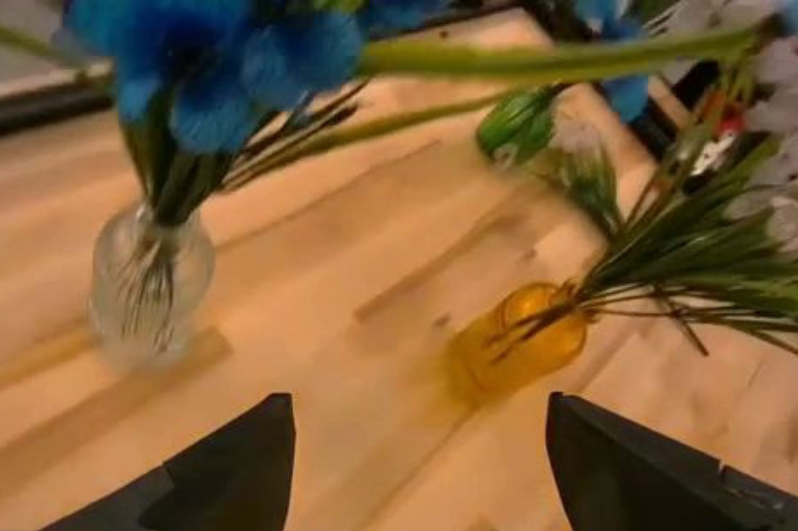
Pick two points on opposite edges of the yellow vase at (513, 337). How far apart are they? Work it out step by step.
Actual size ≈ 5.8 cm
Endpoints: (498, 305), (534, 379)
Size in pixels = sqrt((534 - 498)^2 + (379 - 305)^2) = 82 px
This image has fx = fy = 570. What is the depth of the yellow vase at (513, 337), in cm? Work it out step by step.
Distance from the camera = focal length * actual size / size in pixels = 570 * 5.8 / 82 = 40.3 cm
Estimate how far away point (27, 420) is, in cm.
31.7
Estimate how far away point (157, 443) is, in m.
0.341
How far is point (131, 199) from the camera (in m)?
0.397
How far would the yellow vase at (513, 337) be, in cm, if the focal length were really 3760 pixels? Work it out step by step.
Distance from the camera = focal length * actual size / size in pixels = 3760 * 5.8 / 82 = 266.0 cm
